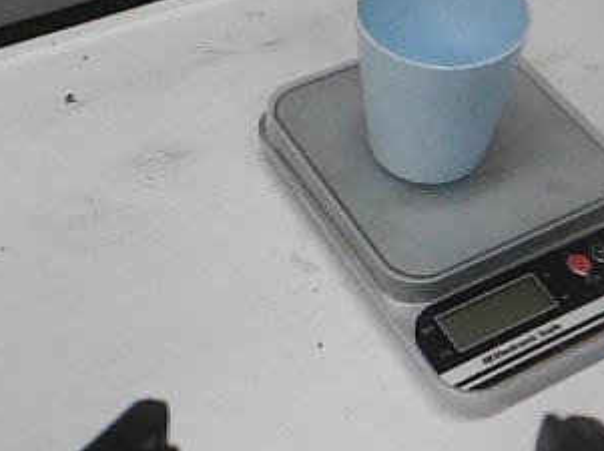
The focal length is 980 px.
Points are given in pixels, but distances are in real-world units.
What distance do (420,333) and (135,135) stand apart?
207 millimetres

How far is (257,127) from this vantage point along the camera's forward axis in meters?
0.549

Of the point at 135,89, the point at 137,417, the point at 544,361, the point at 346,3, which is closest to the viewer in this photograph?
the point at 137,417

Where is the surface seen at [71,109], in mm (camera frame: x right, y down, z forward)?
(-127, -64, 558)

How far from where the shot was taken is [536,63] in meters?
0.583

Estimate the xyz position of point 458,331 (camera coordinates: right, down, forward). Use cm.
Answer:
(6.9, 4.7, 42.9)

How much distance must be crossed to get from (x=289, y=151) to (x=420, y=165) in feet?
0.234

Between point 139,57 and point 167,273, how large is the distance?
0.164 metres

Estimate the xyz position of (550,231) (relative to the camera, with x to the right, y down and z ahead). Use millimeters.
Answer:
(116, 3, 450)

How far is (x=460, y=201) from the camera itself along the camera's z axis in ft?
1.503

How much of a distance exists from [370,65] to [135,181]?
0.534ft

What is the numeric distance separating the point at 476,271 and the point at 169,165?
0.594 feet

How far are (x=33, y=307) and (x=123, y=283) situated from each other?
0.042 meters

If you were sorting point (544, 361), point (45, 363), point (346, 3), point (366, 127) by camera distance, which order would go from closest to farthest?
1. point (544, 361)
2. point (45, 363)
3. point (366, 127)
4. point (346, 3)

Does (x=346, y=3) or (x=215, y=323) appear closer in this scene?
(x=215, y=323)

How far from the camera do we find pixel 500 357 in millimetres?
420

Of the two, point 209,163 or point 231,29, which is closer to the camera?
point 209,163

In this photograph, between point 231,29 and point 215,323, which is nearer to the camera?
point 215,323

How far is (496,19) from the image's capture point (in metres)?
0.434

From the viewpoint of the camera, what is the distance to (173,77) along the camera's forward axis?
1.886 ft

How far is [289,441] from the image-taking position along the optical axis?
419 mm

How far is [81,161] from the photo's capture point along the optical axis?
531 millimetres

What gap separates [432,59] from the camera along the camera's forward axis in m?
0.467
